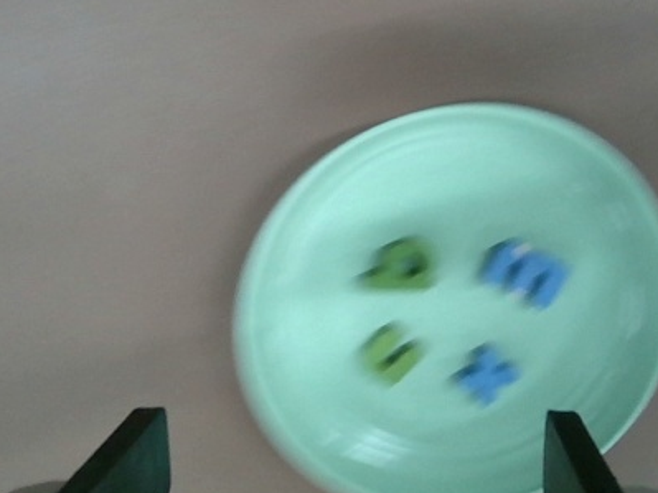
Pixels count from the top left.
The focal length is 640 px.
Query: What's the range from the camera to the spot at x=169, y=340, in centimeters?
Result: 31.6 cm
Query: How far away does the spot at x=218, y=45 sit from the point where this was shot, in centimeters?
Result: 27.7 cm
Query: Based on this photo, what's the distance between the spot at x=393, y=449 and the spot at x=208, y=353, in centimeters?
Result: 10.3 cm
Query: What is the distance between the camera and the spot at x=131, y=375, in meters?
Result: 0.321 m
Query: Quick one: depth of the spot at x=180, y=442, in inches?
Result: 13.1 in
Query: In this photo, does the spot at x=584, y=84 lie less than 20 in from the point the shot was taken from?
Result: Yep
